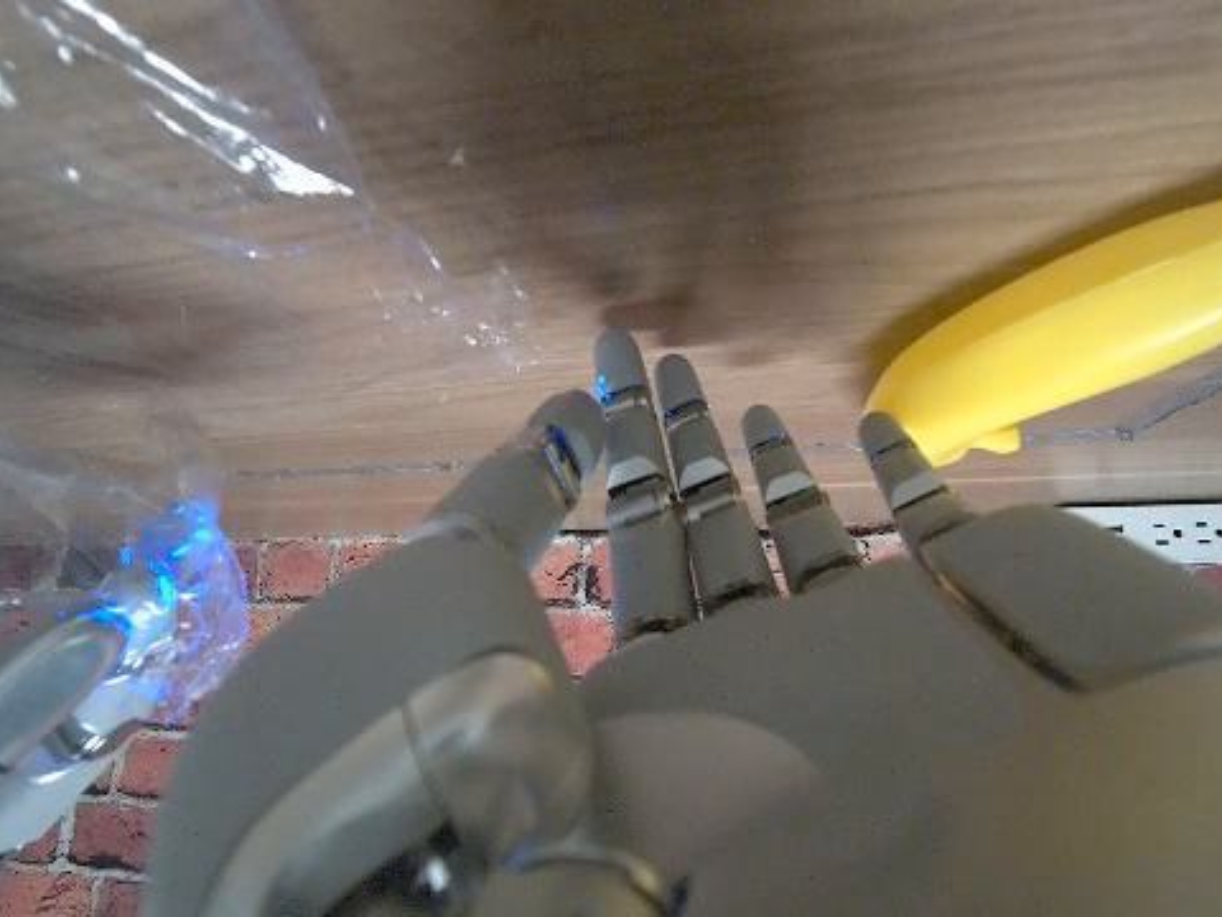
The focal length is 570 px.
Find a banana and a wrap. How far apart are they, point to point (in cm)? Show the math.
Banana: at (1123, 291), depth ≈ 13.1 cm
Wrap: at (103, 154), depth ≈ 11.5 cm
Difference in the image plane ≈ 22.1 cm
Depth difference = 13.1 - 11.5 = 1.6 cm
Straight-line distance = √(difference in the image plane² + depth difference²) = √(22.1² + 1.6²) = 22.2 cm
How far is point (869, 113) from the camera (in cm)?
10.7
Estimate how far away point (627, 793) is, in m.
0.056
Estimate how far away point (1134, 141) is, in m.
0.114
